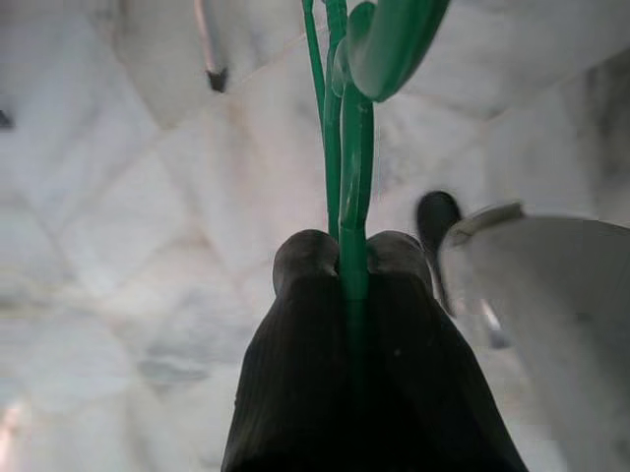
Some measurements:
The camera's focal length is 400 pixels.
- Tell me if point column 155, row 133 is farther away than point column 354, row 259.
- Yep.
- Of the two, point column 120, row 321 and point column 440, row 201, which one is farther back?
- Point column 120, row 321.
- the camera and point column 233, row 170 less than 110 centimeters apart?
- Yep.
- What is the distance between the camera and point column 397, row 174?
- Around 56 centimeters.
